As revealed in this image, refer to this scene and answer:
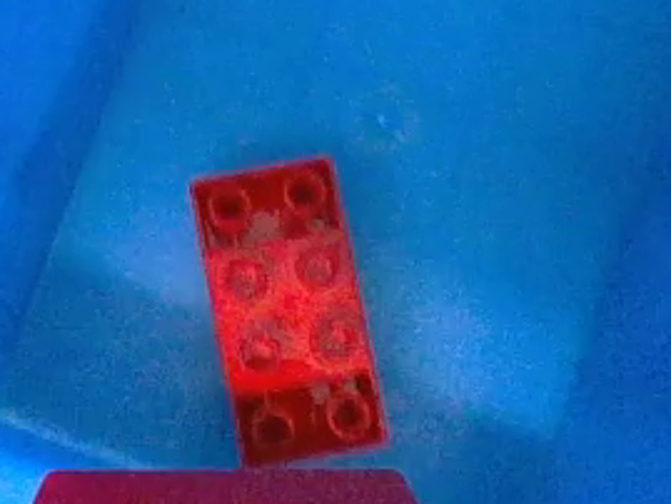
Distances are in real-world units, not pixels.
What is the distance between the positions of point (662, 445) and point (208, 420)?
9.8 cm

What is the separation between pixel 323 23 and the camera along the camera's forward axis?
0.240 m

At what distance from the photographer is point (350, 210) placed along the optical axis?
233mm

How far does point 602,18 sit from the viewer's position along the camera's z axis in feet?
0.811

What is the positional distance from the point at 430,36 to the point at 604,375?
0.090 m

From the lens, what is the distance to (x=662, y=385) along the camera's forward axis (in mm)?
187

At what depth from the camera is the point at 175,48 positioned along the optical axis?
236mm

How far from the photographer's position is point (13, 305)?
0.210m

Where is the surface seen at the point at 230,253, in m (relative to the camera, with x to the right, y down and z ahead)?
(-0.023, 0.000, 0.211)

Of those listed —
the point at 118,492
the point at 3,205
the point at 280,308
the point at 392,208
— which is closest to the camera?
the point at 118,492

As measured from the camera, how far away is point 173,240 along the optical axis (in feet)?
0.747

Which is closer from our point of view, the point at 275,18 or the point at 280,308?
the point at 280,308

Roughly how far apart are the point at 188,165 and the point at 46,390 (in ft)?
0.204

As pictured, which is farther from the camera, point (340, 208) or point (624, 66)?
point (624, 66)

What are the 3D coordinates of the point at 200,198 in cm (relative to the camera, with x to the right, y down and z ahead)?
(-3.0, -1.2, 21.5)

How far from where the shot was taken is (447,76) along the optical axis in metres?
0.241

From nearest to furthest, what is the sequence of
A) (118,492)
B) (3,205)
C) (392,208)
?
1. (118,492)
2. (3,205)
3. (392,208)

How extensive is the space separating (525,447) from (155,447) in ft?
0.280

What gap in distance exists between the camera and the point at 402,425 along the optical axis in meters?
0.226

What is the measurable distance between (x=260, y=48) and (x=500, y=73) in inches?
2.26

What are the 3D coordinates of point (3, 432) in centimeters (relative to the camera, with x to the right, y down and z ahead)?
(-6.2, 3.4, 17.7)

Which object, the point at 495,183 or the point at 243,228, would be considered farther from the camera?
the point at 495,183

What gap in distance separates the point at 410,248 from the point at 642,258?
0.051 m
